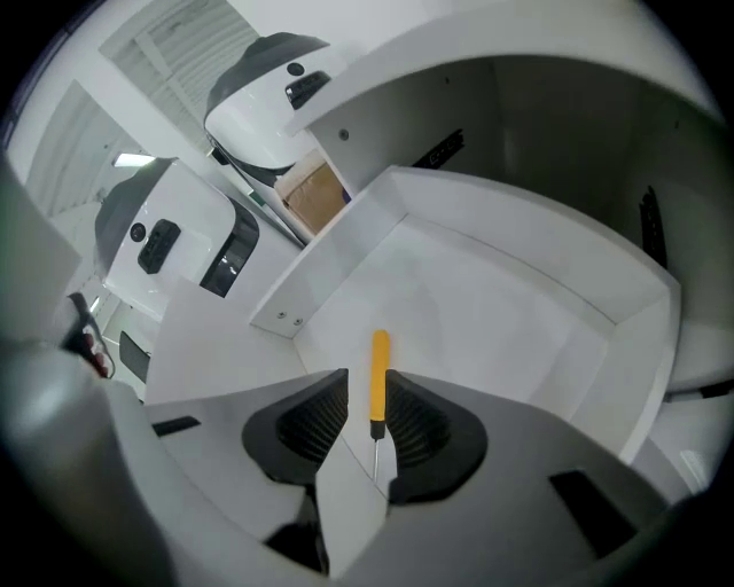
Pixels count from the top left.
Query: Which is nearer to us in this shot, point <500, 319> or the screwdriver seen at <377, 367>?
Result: Point <500, 319>.
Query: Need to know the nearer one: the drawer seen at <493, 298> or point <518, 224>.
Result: Point <518, 224>.
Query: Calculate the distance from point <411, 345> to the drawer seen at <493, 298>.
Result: 0.104 m.
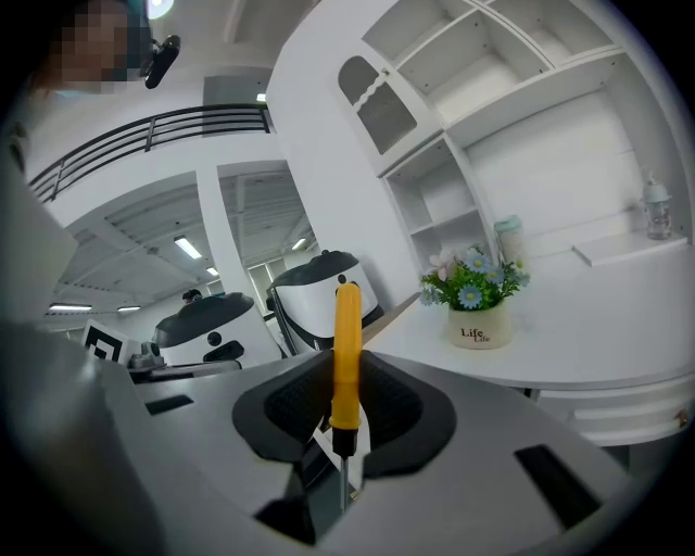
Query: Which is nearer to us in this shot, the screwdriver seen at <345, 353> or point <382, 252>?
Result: The screwdriver seen at <345, 353>.
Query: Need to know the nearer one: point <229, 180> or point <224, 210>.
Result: Point <224, 210>.
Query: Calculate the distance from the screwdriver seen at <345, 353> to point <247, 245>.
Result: 4.471 m.
